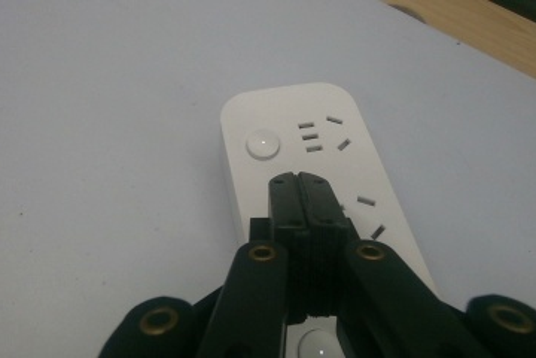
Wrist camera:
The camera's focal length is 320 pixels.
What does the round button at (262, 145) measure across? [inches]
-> 0.6 in.
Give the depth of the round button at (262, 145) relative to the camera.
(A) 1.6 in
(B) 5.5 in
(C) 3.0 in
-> B
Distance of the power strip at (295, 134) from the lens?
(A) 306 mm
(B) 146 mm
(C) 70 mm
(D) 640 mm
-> B
